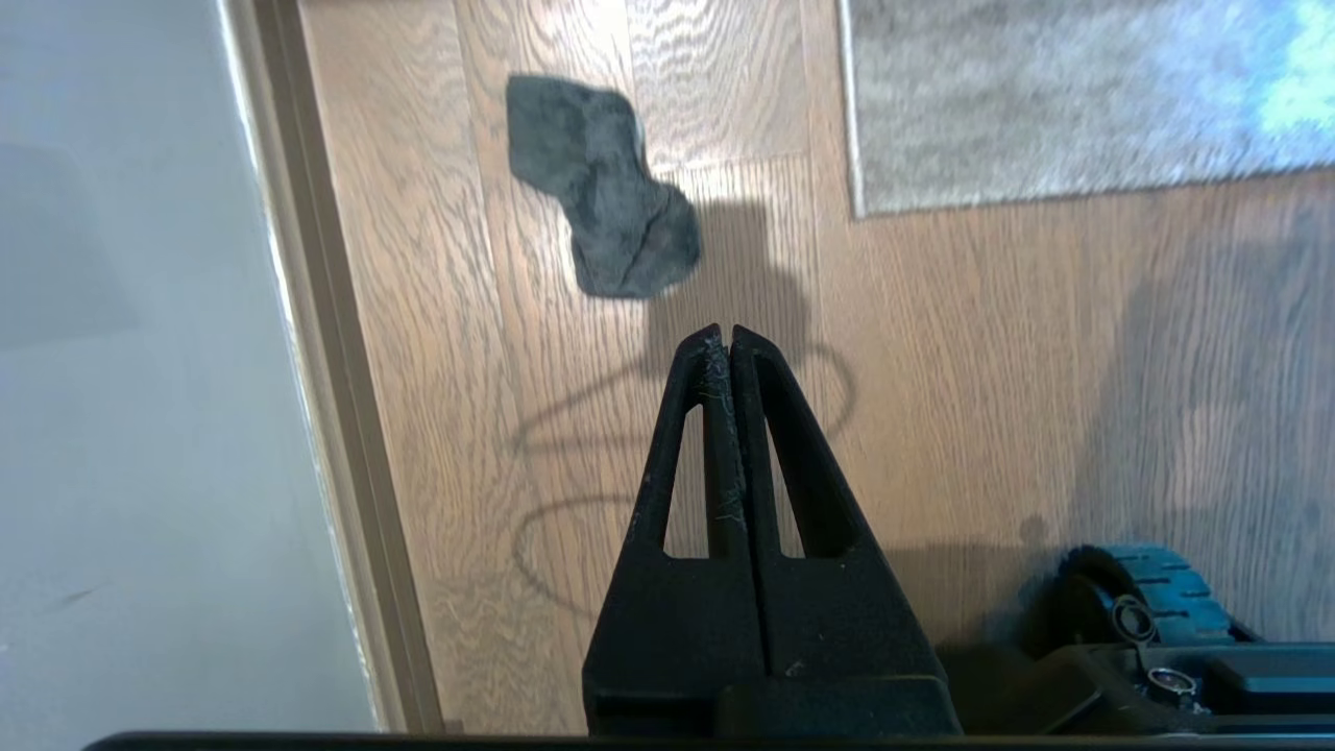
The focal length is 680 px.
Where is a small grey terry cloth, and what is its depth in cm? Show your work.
Location: (577, 142)
Opposite edges: (535, 76), (662, 290)
Size in the image = sqrt((662 - 535)^2 + (290 - 76)^2) = 249 px
True size ≈ 17.5 cm
Distance from the camera = focal length * true size / size in the image = 680 * 17.5 / 249 = 47.8 cm
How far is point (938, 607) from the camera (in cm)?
60.0
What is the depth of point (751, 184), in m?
0.525
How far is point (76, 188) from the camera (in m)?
0.321
